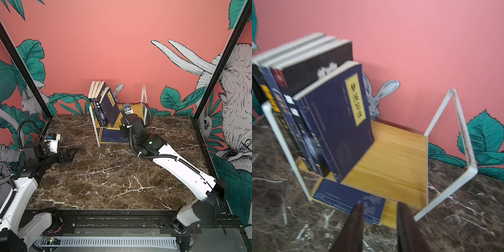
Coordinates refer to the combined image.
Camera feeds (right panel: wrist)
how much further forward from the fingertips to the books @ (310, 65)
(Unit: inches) Close to 5.6 inches.
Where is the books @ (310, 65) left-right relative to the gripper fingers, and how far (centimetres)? It comes to 8.8 centimetres to the left.
